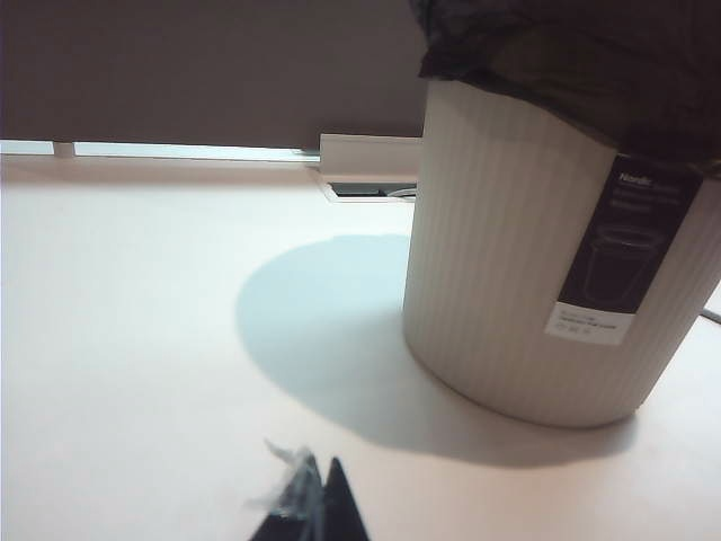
Q: Let me know the depth of the trash can at (541, 271). Give it in m.
A: 0.271
Q: i need the depth for pixel (375, 290)
Give it in m.
A: 0.448
Q: Work out which of pixel (160, 78) and pixel (658, 387) is closer to the camera.
A: pixel (658, 387)
Q: i need the depth for pixel (267, 500)
Give it in m.
A: 0.252
Q: Which is closer to where the photo was taken from, pixel (523, 187) or pixel (460, 319)?
A: pixel (523, 187)
Q: Please tell me the depth of pixel (416, 163) as seen from the camera. Give it in m.
A: 0.758
Q: Please compute the straight-line distance between pixel (460, 319) and pixel (658, 387). Give it in m.
A: 0.176
